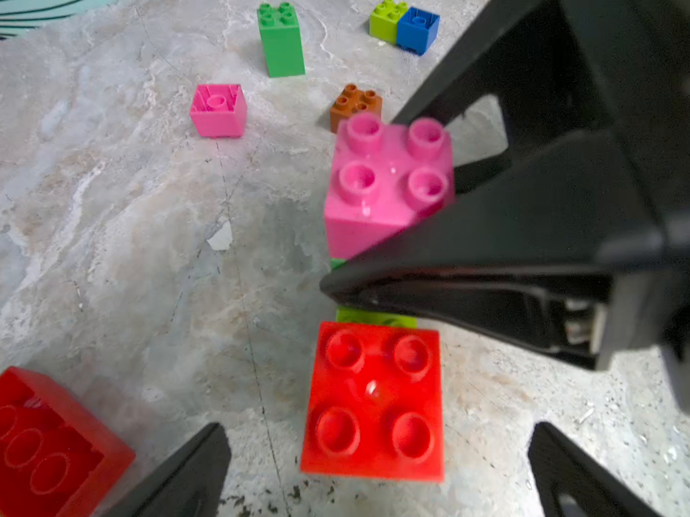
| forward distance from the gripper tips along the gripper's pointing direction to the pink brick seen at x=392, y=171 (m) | 0.02 |
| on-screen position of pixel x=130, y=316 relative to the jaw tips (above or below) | above |
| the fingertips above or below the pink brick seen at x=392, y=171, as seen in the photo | below |
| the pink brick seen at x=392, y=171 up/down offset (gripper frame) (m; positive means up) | 0.07 |
